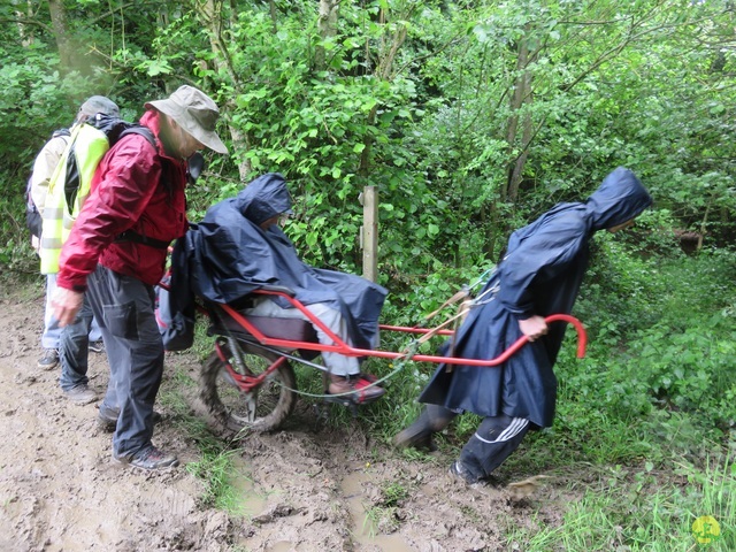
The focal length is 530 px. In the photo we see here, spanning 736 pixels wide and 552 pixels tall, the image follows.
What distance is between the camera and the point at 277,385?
162 inches

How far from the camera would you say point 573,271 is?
288 centimetres

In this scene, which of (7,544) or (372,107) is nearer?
(7,544)

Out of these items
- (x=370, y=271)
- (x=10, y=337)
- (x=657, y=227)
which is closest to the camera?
(x=370, y=271)

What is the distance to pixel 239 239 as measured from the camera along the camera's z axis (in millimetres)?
3338

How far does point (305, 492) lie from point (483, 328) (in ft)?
4.62

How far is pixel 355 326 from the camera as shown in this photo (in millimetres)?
3225

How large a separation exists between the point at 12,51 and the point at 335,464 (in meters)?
6.15

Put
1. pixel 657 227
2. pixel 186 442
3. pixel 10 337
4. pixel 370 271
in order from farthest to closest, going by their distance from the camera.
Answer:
pixel 657 227
pixel 10 337
pixel 370 271
pixel 186 442

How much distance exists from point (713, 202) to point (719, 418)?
330cm

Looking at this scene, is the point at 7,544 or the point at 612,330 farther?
the point at 612,330

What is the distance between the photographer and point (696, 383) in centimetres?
407

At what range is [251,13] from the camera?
5059 millimetres

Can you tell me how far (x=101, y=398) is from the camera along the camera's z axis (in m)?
3.91

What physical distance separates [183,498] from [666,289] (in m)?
7.96

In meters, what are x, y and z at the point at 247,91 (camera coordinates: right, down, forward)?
(-1.14, -1.75, 5.05)

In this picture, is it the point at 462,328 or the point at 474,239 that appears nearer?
the point at 462,328

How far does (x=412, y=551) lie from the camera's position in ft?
9.11

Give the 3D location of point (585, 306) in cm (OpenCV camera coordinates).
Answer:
(274, 38, 669)

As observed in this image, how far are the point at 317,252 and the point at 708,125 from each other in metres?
4.18

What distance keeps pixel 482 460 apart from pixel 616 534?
2.53 feet

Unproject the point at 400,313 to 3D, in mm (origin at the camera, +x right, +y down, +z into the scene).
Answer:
(284, 324, 4609)

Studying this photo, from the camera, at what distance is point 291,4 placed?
5965 millimetres
